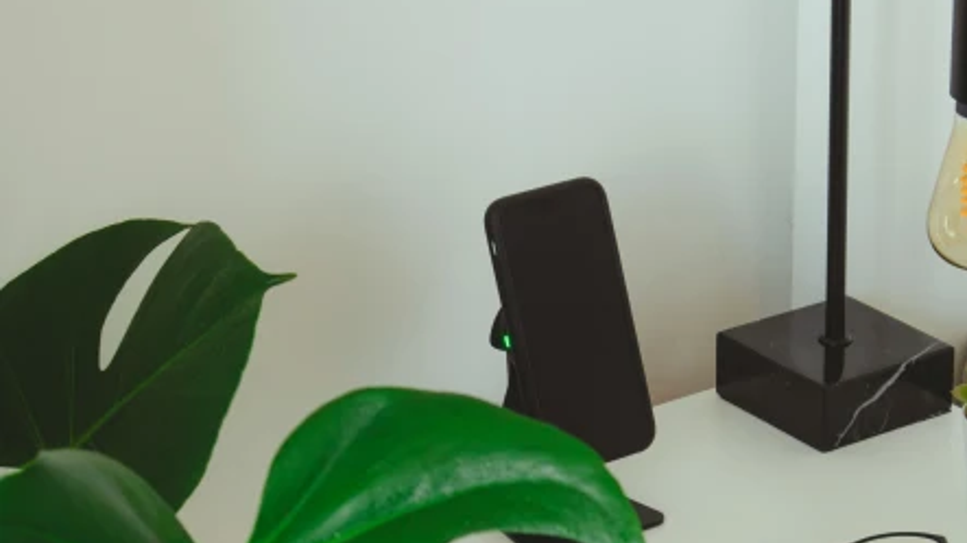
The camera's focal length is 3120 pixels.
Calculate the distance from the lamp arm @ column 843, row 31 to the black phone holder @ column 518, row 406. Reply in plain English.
About 0.3 metres apart.

